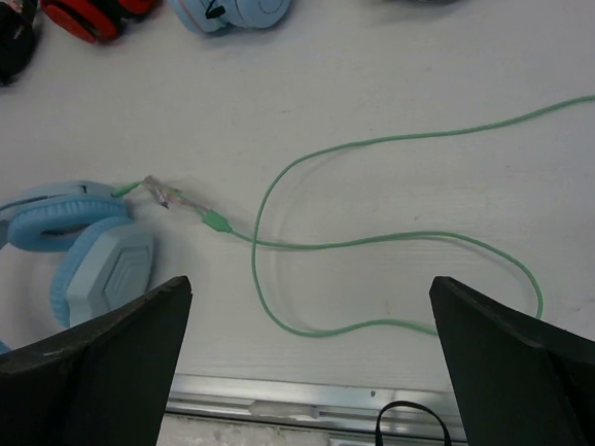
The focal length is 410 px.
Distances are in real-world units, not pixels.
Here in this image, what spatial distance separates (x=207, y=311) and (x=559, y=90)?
1.279ft

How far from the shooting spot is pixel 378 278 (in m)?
0.36

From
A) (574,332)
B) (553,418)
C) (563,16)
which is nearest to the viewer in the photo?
(553,418)

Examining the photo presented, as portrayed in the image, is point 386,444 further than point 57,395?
Yes

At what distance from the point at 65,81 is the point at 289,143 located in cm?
35.7

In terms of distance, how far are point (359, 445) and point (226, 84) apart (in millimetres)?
390

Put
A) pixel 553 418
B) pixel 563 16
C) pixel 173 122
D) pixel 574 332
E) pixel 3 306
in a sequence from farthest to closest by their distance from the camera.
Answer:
pixel 3 306 → pixel 173 122 → pixel 563 16 → pixel 574 332 → pixel 553 418

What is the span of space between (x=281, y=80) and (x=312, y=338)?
0.27 meters

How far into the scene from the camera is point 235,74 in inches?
18.29

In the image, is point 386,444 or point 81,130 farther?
point 81,130

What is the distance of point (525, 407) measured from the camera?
0.08 meters

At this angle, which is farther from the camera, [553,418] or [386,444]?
[386,444]

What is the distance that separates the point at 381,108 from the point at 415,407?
0.27 m

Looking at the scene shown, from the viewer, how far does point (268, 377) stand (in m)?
0.38

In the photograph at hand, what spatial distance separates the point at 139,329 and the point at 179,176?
375 millimetres

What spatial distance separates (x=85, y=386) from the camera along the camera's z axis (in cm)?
8.3

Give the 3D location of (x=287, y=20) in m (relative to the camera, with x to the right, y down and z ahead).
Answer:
(-0.011, -0.230, 0.455)

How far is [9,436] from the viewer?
6.4cm

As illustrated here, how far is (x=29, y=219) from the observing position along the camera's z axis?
40.4 centimetres

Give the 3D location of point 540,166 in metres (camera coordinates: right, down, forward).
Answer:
(0.209, -0.049, 0.336)

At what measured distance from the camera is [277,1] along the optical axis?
0.42 m

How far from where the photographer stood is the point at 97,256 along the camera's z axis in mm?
370

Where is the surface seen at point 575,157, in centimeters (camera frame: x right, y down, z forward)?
(23.4, -5.5, 32.8)
